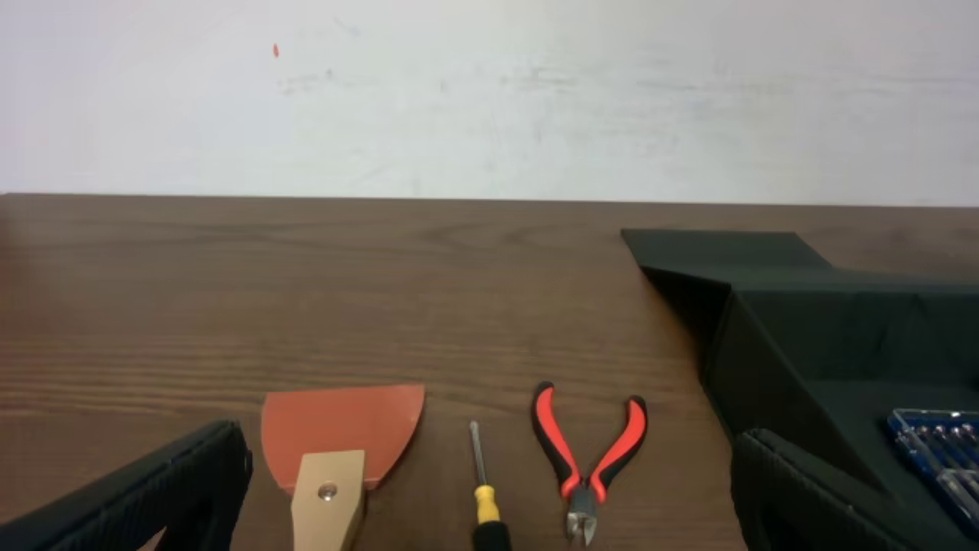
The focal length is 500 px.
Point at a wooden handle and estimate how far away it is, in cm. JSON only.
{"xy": [328, 496], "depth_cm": 25.7}
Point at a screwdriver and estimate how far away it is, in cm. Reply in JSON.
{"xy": [494, 527], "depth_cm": 24.4}
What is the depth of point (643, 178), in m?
0.653
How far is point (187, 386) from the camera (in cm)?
33.8
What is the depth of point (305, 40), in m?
0.576
